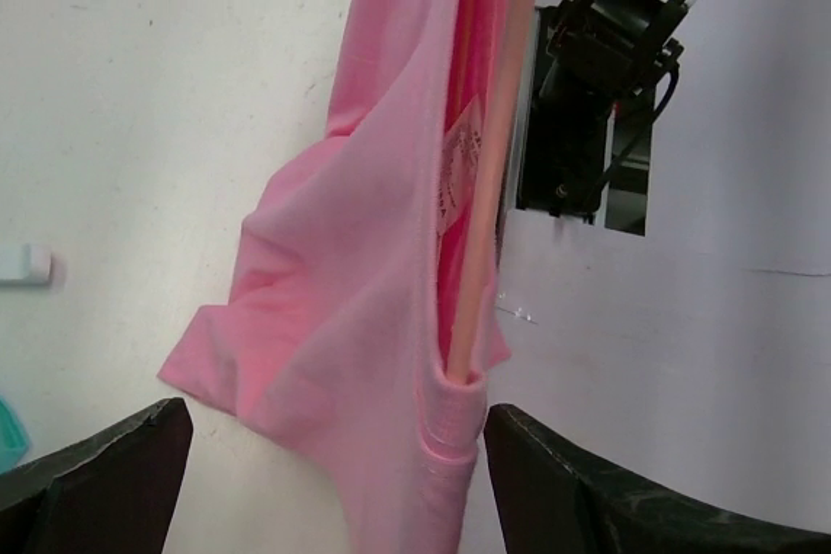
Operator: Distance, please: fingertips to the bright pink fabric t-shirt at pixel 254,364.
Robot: Roughly 11.5 inches
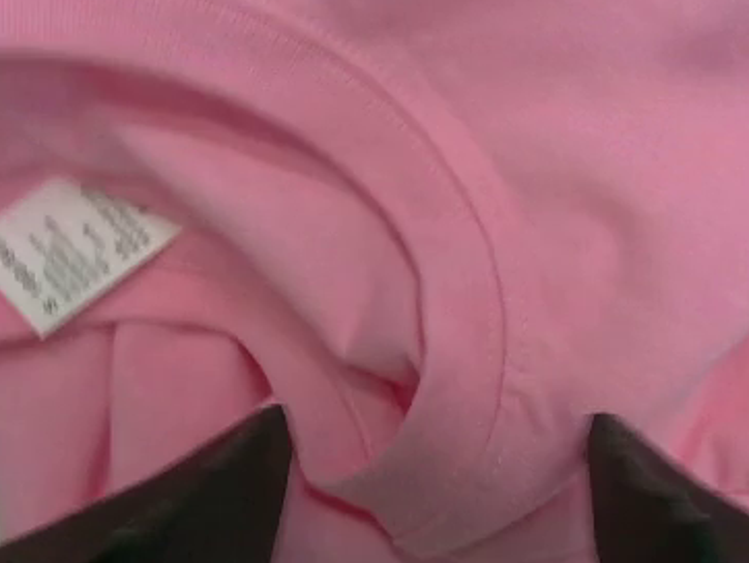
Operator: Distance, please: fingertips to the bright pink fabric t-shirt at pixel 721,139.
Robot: Roughly 3.3 inches
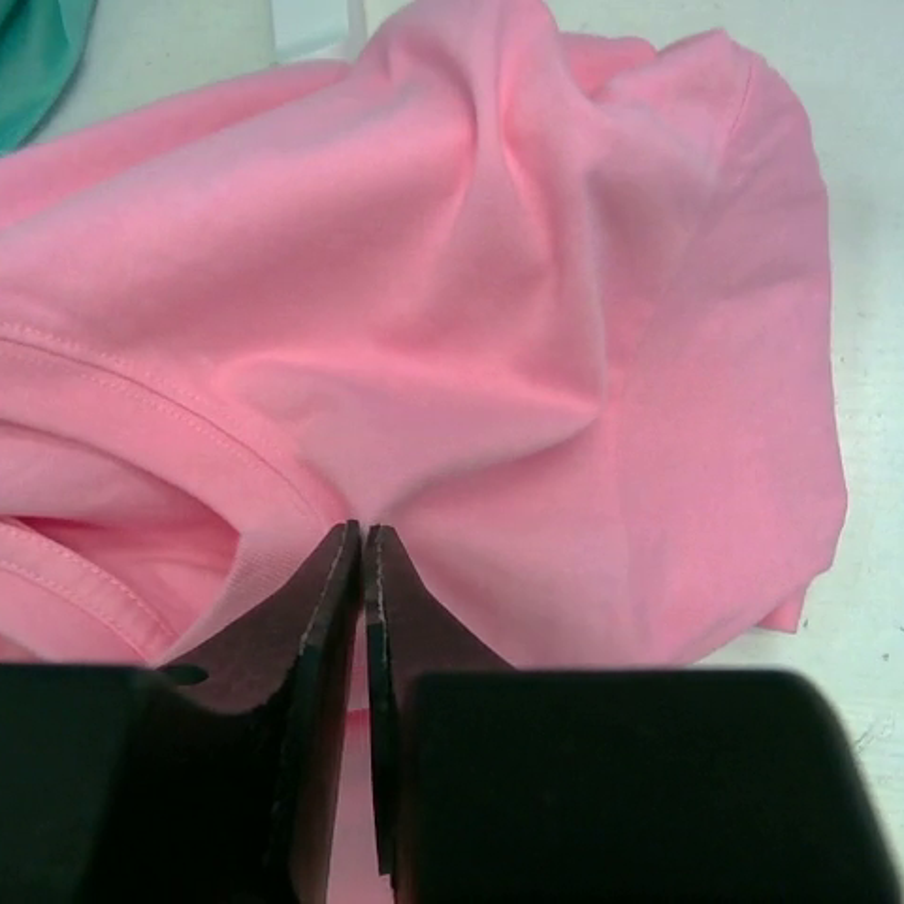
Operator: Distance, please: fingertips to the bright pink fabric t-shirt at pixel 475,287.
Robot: Roughly 2.8 inches
